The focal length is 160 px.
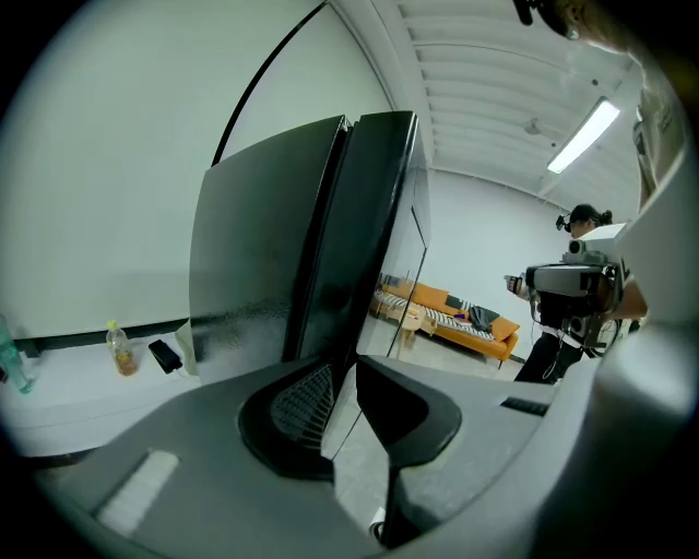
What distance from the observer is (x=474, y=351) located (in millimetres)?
1992

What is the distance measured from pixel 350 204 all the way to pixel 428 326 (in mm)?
1897

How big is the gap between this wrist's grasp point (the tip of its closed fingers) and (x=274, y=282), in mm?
80

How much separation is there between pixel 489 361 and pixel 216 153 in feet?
11.026

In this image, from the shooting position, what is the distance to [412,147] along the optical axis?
9.0 cm

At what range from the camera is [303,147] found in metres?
0.112

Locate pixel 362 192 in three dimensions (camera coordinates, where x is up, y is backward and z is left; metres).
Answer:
(0.053, -0.099, -0.010)

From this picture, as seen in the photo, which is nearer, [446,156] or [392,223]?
[392,223]

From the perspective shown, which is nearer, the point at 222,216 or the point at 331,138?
the point at 331,138

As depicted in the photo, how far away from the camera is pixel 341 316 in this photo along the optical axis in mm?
105

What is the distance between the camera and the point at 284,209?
0.117 meters

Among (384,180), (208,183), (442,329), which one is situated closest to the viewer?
(384,180)

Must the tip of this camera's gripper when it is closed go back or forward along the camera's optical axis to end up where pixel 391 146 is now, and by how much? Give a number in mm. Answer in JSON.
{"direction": "back", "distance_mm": 19}

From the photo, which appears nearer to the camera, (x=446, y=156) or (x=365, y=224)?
(x=365, y=224)

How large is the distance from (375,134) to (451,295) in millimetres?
2978

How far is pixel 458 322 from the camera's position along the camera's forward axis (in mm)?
2007

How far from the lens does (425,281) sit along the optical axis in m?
2.672

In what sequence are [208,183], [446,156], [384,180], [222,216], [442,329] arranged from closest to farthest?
[384,180], [222,216], [208,183], [442,329], [446,156]

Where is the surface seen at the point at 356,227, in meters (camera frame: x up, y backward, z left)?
(0.030, -0.101, -0.006)

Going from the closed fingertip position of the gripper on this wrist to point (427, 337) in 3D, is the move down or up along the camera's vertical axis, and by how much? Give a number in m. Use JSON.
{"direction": "down", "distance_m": 0.848}

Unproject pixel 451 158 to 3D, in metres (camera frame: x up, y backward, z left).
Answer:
(2.021, -2.212, -1.813)

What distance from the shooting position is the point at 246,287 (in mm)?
134

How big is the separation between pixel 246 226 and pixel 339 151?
0.103 meters

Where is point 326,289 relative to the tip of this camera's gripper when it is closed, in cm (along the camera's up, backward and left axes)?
(4.4, 0.2, 2.2)

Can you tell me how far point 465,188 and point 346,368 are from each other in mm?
3350

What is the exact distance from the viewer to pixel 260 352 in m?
0.129

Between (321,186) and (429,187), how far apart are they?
10.562ft
